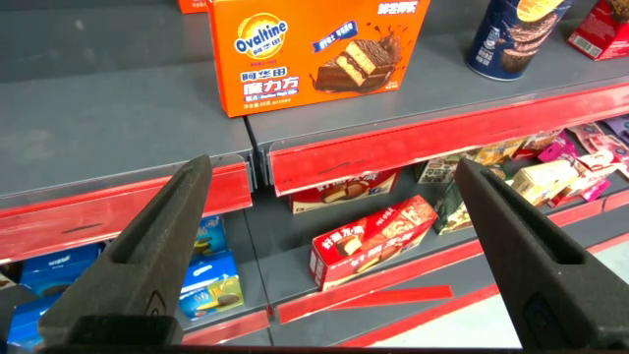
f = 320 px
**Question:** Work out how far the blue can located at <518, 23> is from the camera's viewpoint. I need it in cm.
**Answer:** Roughly 29.7 cm from the viewpoint.

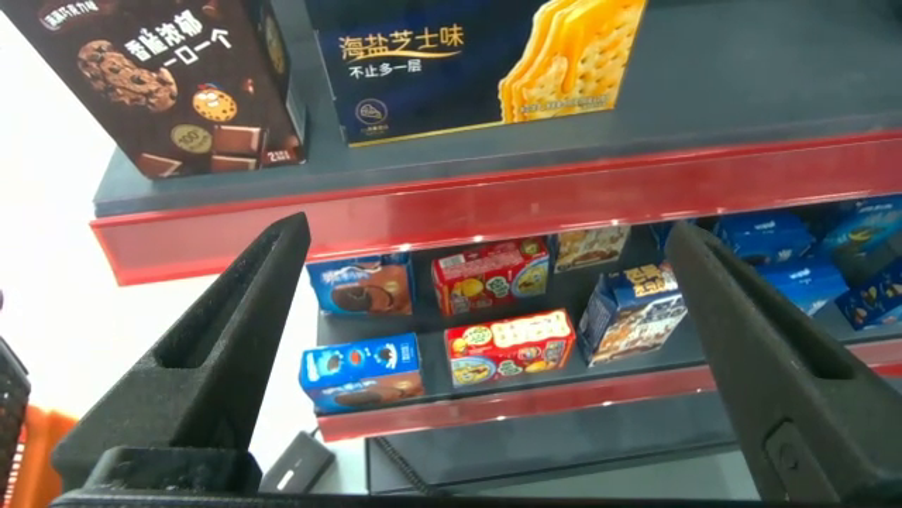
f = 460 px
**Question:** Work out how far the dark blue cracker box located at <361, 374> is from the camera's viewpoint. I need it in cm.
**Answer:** Roughly 48.7 cm from the viewpoint.

